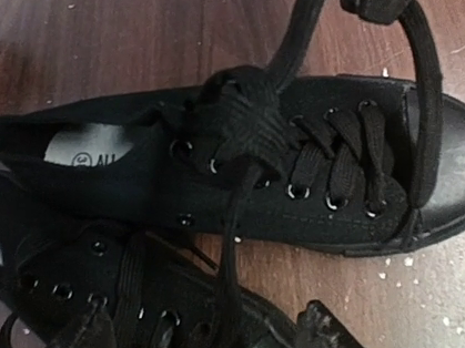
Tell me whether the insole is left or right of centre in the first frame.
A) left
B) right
A
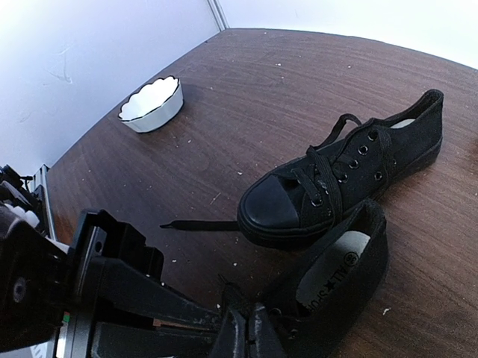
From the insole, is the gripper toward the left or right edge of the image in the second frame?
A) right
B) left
B
